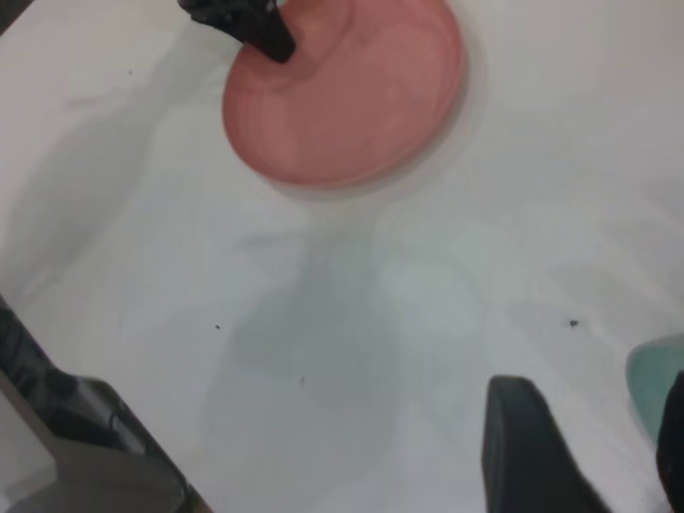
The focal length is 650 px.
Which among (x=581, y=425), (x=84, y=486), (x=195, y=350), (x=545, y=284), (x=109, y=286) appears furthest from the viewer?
(x=84, y=486)

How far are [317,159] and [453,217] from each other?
125 mm

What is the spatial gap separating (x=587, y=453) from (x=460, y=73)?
0.927 feet

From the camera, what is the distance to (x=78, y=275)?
56.7 centimetres

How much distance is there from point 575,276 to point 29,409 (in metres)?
0.918

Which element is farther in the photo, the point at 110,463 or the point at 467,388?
the point at 110,463

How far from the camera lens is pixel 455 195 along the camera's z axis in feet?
1.526

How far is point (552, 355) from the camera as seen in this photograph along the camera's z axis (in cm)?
39.8

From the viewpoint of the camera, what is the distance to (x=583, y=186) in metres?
0.434

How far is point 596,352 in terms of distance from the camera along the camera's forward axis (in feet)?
1.279

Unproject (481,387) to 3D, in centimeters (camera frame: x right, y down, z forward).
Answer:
(9.0, 7.8, 40.6)

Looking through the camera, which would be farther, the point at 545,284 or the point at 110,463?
the point at 110,463

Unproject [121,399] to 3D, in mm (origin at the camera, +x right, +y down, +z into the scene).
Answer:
(-165, 106, 503)

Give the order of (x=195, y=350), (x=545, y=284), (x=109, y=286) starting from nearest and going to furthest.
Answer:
(x=545, y=284) → (x=195, y=350) → (x=109, y=286)

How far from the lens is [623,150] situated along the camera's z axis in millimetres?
434

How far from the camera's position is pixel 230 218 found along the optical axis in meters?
0.532

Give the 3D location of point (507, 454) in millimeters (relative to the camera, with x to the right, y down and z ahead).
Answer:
(25, 29, 97)

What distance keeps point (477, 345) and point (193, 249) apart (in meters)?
0.245

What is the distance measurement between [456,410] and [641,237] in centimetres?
15.7

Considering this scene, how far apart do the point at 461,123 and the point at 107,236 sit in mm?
317

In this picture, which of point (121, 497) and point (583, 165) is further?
point (121, 497)

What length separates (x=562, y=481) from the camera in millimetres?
89

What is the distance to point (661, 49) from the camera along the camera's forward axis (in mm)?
452
